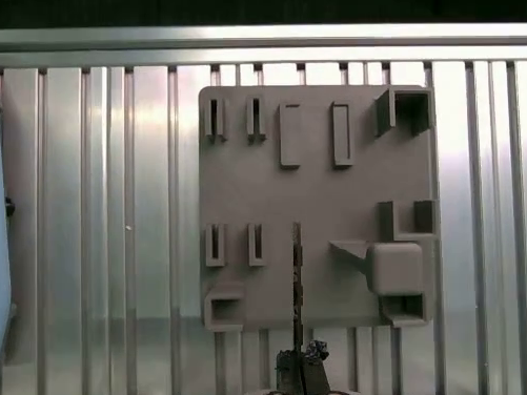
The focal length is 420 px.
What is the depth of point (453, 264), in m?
0.38
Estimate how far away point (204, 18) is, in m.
1.19
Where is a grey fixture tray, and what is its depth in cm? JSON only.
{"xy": [330, 159], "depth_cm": 37.3}
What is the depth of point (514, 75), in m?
0.39
